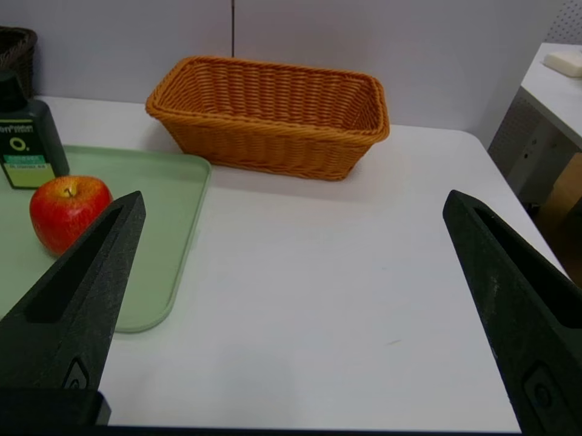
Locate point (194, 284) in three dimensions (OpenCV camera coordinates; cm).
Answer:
(-9.4, 6.4, 37.3)

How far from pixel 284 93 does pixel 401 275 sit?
1.086ft

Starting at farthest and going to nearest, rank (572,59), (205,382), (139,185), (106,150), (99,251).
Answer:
(572,59) → (106,150) → (139,185) → (205,382) → (99,251)

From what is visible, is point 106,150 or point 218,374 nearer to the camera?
point 218,374

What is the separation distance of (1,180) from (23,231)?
0.109 metres

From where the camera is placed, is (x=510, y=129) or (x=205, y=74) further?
(x=510, y=129)

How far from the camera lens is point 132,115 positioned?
23.58 inches

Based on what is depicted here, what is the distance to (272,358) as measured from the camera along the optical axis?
0.326 meters

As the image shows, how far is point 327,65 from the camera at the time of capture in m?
0.598

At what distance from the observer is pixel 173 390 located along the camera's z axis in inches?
11.70

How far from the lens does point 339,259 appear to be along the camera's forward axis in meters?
0.418

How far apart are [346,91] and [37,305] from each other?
1.854 ft

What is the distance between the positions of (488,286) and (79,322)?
0.091m

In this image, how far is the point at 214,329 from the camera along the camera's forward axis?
34.0cm

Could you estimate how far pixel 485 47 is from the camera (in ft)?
1.908

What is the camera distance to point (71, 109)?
1.963ft

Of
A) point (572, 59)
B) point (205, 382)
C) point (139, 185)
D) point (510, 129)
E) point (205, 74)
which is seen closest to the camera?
point (205, 382)

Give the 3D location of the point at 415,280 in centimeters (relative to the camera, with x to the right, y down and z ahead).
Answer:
(12.5, 6.4, 40.8)

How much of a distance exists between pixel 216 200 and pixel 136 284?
0.485 ft

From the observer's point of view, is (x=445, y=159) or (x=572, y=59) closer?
(x=445, y=159)

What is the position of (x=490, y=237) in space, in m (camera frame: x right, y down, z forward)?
(0.048, 0.005, 0.099)

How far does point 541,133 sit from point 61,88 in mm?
965

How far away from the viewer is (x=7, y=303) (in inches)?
13.05
